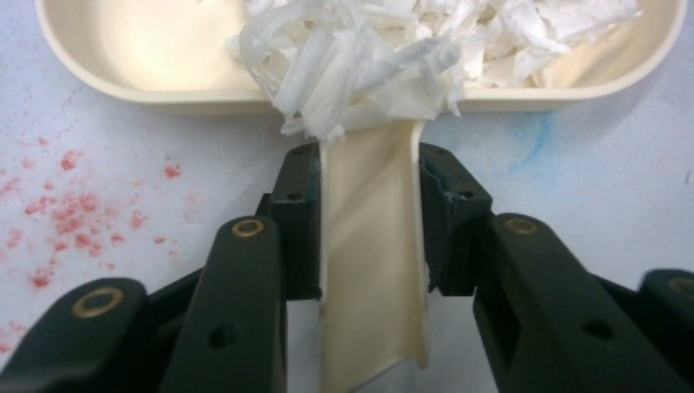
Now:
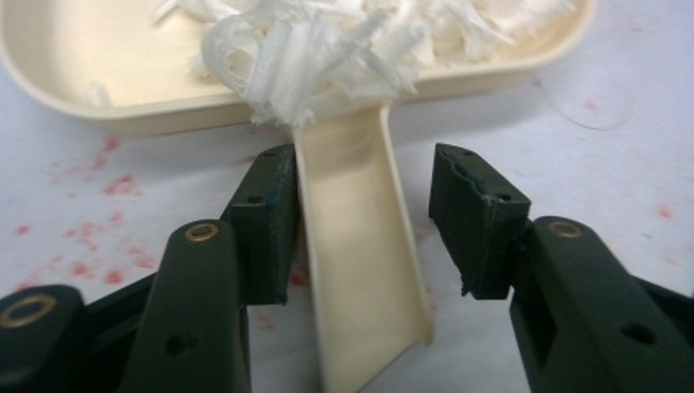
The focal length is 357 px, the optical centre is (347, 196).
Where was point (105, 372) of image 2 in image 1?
on the gripper
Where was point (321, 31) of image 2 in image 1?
moved
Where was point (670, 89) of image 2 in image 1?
out of view
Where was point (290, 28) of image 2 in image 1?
moved
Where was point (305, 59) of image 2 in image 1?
moved
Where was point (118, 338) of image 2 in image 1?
on the gripper
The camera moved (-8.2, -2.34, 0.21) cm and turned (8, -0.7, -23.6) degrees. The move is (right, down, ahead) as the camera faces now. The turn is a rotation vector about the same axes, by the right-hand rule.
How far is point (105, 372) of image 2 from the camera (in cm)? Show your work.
Match in image 1: it moves with the camera, so can't triangulate
Estimated depth ≈ 6.0 cm
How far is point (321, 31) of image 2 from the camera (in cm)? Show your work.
Match in image 1: it moved, so can't triangulate
Estimated depth ≈ 8.5 cm
